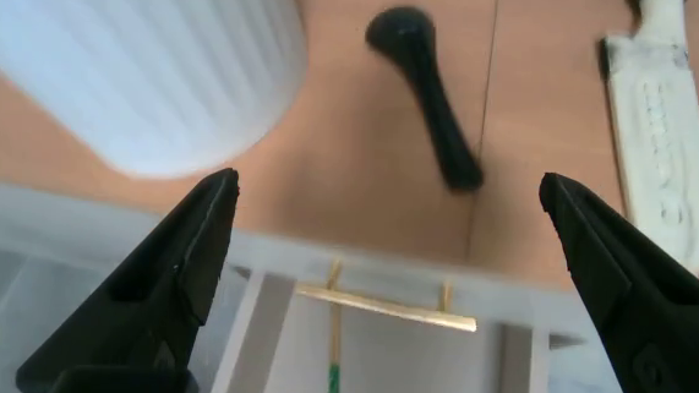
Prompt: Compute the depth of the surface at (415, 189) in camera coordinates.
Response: 22.5 cm

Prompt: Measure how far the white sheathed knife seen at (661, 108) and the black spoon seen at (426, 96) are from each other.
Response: 13.3 cm

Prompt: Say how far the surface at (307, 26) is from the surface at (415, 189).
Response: 14.7 cm

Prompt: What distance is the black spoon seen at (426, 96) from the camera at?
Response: 23.3 cm

